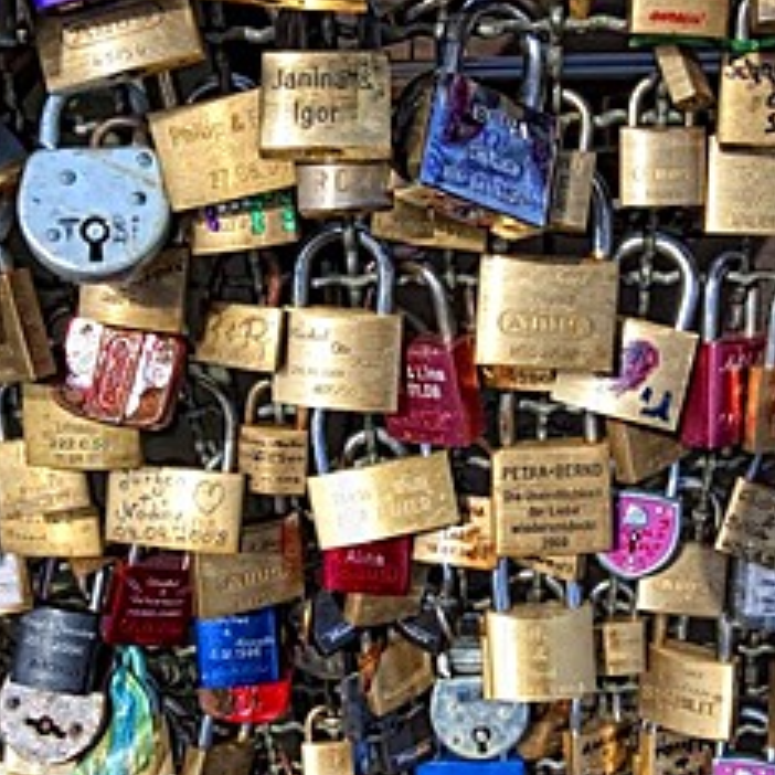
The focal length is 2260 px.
**Question:** At what distance from the camera does the red padlock at (720,365) appear (centimeters)?
**Answer:** About 70.8 cm.

**Question:** What would the red padlock at (720,365) measure tip to tip (centimeters)?
**Answer:** About 6.2 cm.

